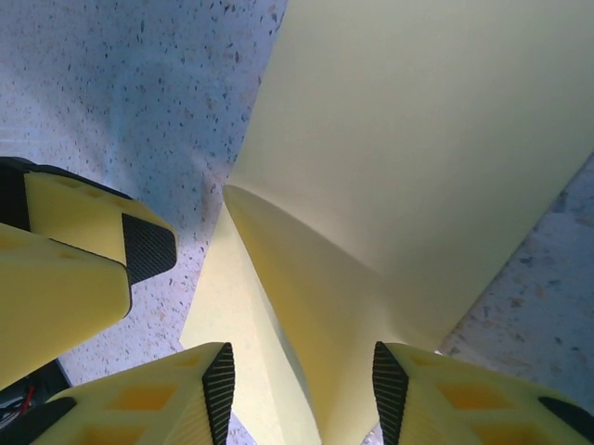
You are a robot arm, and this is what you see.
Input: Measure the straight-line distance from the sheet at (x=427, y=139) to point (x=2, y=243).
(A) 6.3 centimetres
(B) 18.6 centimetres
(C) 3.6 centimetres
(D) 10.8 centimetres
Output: (D)
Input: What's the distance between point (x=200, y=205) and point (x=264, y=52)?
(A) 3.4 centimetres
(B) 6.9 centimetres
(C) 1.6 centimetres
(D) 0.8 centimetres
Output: (B)
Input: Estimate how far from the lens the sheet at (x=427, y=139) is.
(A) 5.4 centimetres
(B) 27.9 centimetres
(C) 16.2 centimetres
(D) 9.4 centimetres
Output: (D)
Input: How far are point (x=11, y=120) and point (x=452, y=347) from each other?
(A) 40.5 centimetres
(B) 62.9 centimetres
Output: (A)
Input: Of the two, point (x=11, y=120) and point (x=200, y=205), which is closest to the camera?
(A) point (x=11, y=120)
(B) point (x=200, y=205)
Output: (B)
